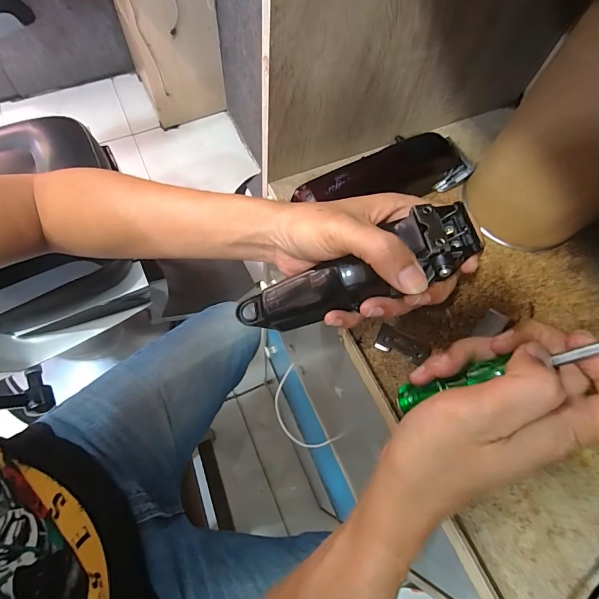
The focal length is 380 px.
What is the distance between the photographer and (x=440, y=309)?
1.070 feet

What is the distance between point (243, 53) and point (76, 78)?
828 mm

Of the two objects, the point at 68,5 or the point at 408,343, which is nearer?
the point at 408,343

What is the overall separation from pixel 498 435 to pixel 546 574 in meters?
0.138

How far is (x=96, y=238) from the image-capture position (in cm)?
33.8

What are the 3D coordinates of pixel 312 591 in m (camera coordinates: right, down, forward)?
(0.007, 0.182, 0.239)

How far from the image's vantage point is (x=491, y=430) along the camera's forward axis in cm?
18.5

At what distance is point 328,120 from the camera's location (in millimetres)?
320

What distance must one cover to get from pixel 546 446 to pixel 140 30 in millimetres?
1550

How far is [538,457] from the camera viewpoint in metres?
0.187

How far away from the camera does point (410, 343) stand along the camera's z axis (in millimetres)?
310

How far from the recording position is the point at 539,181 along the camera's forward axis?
0.967 feet

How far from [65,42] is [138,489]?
179.3cm

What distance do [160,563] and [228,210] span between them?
41.8 cm

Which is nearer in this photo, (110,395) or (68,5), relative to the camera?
(110,395)

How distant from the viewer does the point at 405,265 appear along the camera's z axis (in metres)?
0.228

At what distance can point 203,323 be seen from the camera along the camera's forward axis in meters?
0.681

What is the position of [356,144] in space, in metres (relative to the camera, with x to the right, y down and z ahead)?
(0.054, -0.150, 0.369)

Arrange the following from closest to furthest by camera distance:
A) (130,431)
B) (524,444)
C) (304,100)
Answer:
(524,444), (304,100), (130,431)

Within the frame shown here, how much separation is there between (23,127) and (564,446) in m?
1.000

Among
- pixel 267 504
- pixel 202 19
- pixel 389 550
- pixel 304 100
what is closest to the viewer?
pixel 389 550

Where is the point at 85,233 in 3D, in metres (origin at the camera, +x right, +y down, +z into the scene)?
(-0.201, -0.062, 0.334)

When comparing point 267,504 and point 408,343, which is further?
point 267,504
